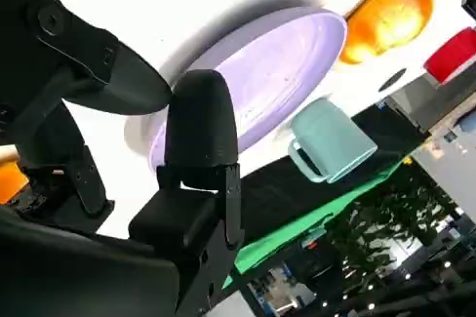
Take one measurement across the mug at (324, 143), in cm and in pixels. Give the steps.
Actual span ~ 9.7 cm
Opposite edges: (299, 169), (350, 118)
Span in the image = sqrt((350 - 299)**2 + (169 - 118)**2) = 72 px
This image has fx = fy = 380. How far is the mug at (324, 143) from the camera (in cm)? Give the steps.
Distance from the camera = focal length * actual span / span in the image = 380 * 9.7 / 72 = 51.2 cm
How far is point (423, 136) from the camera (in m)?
1.189
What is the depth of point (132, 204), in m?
0.434
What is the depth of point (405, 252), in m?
3.630
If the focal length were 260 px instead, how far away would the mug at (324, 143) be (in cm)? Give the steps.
Distance from the camera = focal length * actual span / span in the image = 260 * 9.7 / 72 = 35.0 cm
